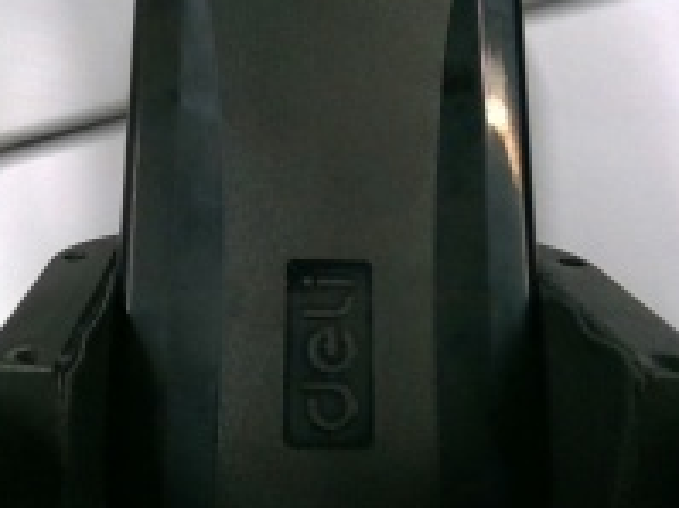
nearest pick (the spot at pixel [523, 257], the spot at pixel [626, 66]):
The spot at pixel [523, 257].
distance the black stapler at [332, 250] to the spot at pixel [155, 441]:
1.1 inches.
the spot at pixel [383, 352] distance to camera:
3.1 inches.
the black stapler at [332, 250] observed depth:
3.1 inches.
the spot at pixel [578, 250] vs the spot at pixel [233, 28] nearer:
The spot at pixel [233, 28].
